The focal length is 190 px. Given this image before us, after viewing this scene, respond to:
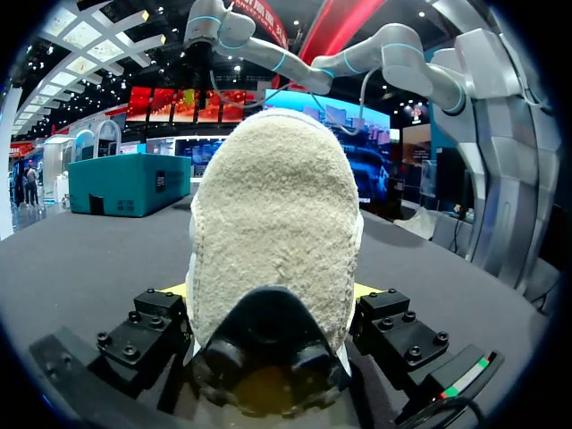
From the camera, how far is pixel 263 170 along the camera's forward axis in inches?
3.02

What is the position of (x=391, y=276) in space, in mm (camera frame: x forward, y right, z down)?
(186, 132, 75)

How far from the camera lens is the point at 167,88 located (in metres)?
4.012

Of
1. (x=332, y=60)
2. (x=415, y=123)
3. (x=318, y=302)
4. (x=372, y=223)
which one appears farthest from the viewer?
(x=415, y=123)

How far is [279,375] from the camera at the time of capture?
0.156ft

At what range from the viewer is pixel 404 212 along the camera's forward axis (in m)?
3.761

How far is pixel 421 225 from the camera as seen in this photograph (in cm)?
168.8

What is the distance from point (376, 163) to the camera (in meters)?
2.774

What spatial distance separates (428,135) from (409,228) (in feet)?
12.184

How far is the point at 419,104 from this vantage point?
349.4 centimetres

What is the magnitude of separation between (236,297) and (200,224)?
0.109ft

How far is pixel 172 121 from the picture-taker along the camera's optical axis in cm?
442.0

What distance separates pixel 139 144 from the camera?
4239 mm

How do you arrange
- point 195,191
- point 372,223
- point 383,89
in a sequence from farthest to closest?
point 383,89 → point 195,191 → point 372,223

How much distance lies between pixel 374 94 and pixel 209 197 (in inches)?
249.21

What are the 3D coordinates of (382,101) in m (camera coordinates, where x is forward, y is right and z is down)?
(4.351, 3.081, -3.374)

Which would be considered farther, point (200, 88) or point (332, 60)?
point (200, 88)

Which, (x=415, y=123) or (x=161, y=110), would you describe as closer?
(x=415, y=123)

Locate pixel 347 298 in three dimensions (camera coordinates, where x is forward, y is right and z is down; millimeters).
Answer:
(74, 30, 38)

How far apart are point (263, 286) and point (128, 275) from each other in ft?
0.578

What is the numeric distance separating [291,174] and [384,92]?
6.271m

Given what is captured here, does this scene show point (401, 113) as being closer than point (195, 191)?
No

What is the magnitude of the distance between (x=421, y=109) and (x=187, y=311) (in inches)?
234.18
